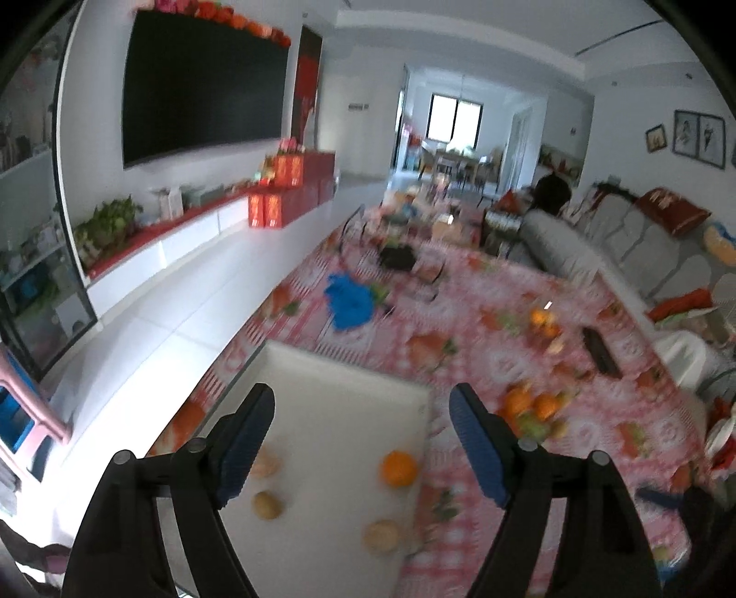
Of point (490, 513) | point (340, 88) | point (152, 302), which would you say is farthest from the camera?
point (340, 88)

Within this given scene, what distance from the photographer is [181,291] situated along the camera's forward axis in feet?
4.432

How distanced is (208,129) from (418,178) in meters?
4.300

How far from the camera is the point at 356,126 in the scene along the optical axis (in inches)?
155.92

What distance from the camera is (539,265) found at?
203.7 cm

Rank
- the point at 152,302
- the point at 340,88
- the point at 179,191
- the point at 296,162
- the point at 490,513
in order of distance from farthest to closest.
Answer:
1. the point at 340,88
2. the point at 296,162
3. the point at 179,191
4. the point at 152,302
5. the point at 490,513

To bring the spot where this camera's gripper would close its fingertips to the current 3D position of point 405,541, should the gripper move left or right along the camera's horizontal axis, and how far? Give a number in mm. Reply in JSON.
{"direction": "right", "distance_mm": 36}

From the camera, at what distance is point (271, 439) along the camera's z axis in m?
0.259

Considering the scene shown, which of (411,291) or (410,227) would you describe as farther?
(410,227)

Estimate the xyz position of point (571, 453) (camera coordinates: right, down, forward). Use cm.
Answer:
(27.5, 18.2, 25.9)

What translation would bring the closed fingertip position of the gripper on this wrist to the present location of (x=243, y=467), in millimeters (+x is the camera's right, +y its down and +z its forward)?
(-37, 14, -56)

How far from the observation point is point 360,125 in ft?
12.935

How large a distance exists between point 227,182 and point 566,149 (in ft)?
16.109

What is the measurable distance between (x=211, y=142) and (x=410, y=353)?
2.172 meters

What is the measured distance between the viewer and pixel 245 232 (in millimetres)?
2056

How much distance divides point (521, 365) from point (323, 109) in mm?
4927

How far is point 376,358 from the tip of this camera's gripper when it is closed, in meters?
0.250

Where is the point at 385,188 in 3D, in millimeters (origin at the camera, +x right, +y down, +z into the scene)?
(369, -1892, 3966)

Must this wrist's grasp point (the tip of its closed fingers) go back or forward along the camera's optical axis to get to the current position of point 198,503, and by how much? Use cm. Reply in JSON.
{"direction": "back", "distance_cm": 8.3}

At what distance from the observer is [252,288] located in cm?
147.2

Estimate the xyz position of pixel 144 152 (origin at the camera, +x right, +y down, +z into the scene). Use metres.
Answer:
(-1.272, -0.950, 1.084)

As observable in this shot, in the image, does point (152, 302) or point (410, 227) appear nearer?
point (410, 227)

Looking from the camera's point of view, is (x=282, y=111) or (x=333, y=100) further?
(x=333, y=100)

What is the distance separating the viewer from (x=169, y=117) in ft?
3.715

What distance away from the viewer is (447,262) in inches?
25.91

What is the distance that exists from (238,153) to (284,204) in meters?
0.719

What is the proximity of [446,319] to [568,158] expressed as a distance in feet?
16.309
